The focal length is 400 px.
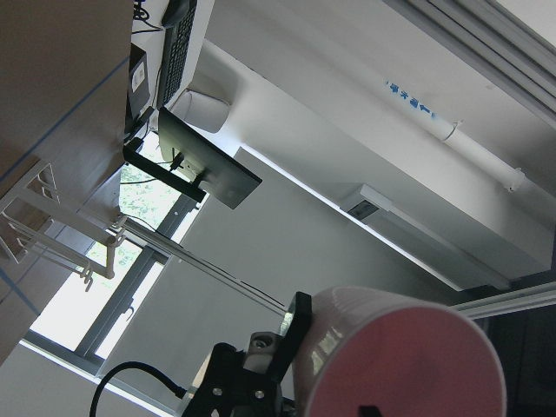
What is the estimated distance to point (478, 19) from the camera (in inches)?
17.11

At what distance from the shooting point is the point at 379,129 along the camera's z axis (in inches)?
98.17

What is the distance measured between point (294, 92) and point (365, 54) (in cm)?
64.6

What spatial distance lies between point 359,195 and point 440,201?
502 millimetres

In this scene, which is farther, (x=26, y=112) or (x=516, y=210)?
(x=516, y=210)

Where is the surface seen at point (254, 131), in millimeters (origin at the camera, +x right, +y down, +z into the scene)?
(-160, -540, 2753)

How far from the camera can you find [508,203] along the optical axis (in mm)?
2662

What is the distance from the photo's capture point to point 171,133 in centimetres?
109.5

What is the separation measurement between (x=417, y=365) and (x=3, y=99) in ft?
1.725

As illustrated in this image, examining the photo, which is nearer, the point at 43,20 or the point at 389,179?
the point at 43,20

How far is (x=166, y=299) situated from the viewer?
2.472 meters

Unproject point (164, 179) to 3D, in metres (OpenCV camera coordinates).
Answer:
(-0.350, -0.097, 1.244)

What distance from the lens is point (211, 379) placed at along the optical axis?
0.810 feet

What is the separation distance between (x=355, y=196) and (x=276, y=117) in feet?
2.455

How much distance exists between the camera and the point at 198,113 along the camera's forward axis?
8.561 ft

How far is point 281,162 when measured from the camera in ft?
9.535

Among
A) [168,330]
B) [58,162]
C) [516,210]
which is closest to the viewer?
[58,162]
